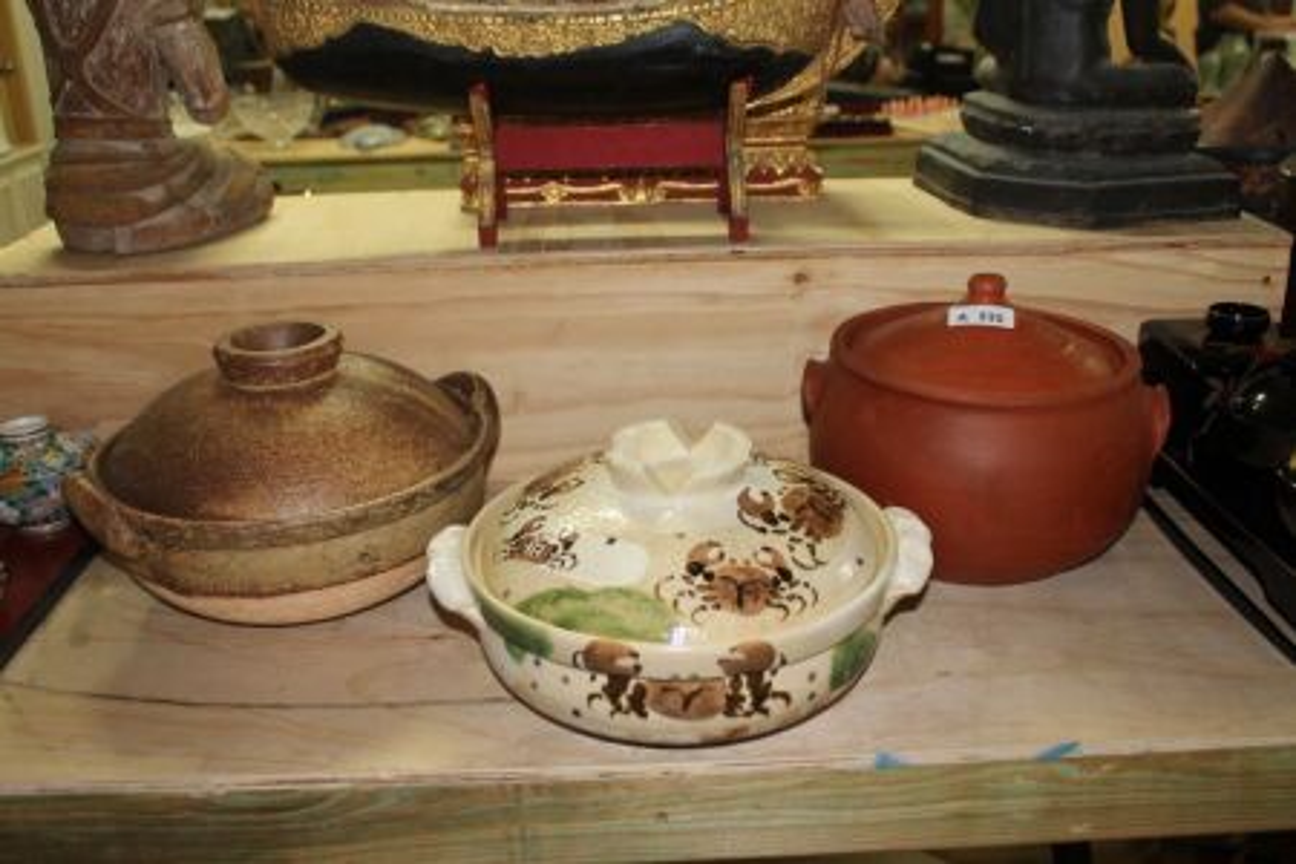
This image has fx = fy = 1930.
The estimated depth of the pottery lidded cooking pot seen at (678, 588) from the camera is 1131 mm.
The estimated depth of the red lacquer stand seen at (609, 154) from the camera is 1518 mm.
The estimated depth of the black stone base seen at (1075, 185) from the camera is 1515 mm.
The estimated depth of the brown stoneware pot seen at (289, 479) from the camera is 1231 mm.
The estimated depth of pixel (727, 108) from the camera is 1491 mm.
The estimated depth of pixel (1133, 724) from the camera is 1198 mm.
